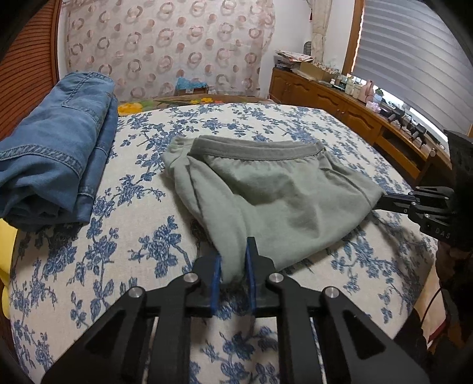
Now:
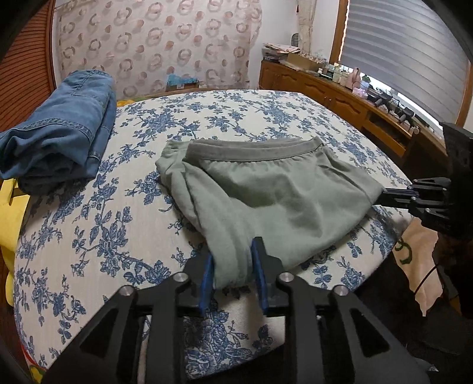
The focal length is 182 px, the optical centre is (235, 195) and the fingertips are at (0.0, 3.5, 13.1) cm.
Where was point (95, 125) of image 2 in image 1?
[87, 151]
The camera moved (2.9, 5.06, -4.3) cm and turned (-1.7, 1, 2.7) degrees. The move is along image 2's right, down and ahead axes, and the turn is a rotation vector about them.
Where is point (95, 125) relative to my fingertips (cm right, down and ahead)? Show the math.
In image 1: (87, 151)
Lens distortion: too large to triangulate
Depth by eye ~ 17.4 cm
Right of the camera ~ -18.4 cm
Down from the camera ~ -9.2 cm
Offset = (right, down, depth) - fingertips = (-18.4, -9.2, 17.4) - (0.0, 3.5, 13.1) = (-18.4, -12.7, 4.3) cm
Would the fingertips close on that exact spot? no
